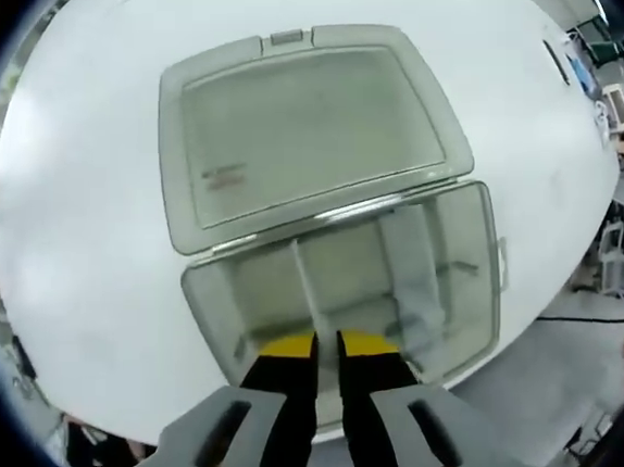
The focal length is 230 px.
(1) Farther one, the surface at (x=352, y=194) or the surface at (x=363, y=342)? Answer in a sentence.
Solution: Seen from the camera, of the surface at (x=352, y=194) and the surface at (x=363, y=342) the further one is the surface at (x=352, y=194).
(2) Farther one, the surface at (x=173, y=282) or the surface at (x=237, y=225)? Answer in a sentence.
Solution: Seen from the camera, of the surface at (x=173, y=282) and the surface at (x=237, y=225) the further one is the surface at (x=173, y=282).
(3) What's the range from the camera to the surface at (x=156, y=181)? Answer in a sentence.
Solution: Seen from the camera, the surface at (x=156, y=181) lies at a depth of 0.128 m.
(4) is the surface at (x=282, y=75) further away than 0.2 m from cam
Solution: no
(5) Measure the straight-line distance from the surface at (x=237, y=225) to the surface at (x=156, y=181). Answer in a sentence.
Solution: The distance of the surface at (x=237, y=225) from the surface at (x=156, y=181) is about 0.080 m.
